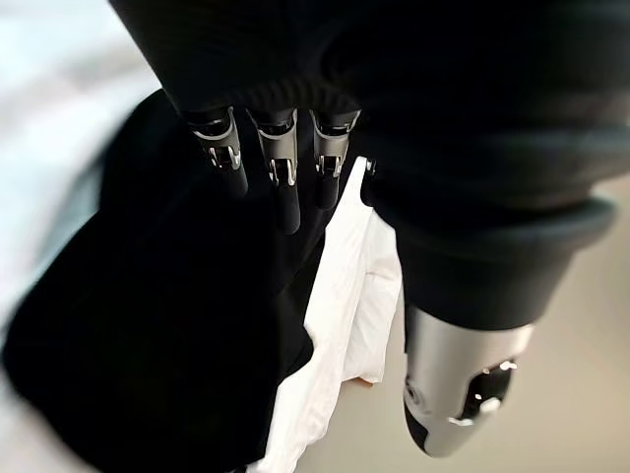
1. please estimate depth for the point at (538, 409)
Roughly 41.1 in.
2. please estimate depth for the point at (271, 105)
Roughly 3.1 in.
3. please estimate depth for the point at (148, 21)
Roughly 2.4 in.
4. please estimate depth for the point at (368, 181)
Roughly 2.8 in.
5. please estimate depth for the point at (461, 416)
Roughly 3.2 in.
6. please estimate depth for the point at (556, 447)
Roughly 40.2 in.
7. distance from camera to the point at (228, 138)?
About 5.0 in.
8. Could you tell me how far apart the point at (461, 416) and the point at (538, 409) really are?
Around 50.6 in, point to point.
